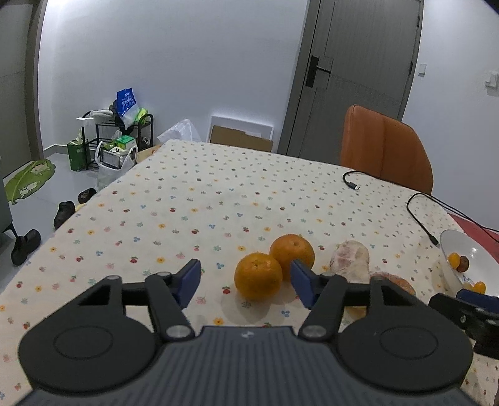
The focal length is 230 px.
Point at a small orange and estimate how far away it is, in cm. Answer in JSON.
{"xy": [259, 274], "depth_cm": 17.0}
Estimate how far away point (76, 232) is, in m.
0.199
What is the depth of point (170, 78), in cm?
145.5
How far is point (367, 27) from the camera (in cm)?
108.7
